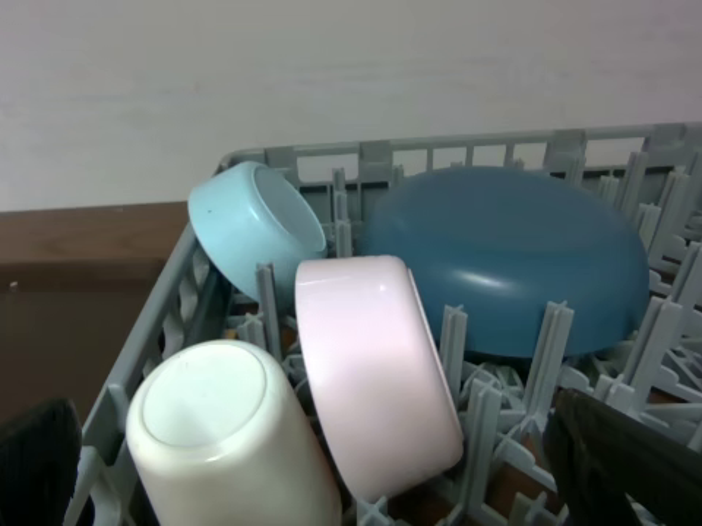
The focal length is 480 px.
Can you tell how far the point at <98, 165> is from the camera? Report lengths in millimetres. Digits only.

578

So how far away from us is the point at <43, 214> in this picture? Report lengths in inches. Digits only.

23

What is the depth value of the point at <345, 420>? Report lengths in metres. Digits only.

0.18

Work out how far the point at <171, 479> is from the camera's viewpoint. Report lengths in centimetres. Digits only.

14

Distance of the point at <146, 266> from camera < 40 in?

yes

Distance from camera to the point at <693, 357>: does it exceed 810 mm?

no

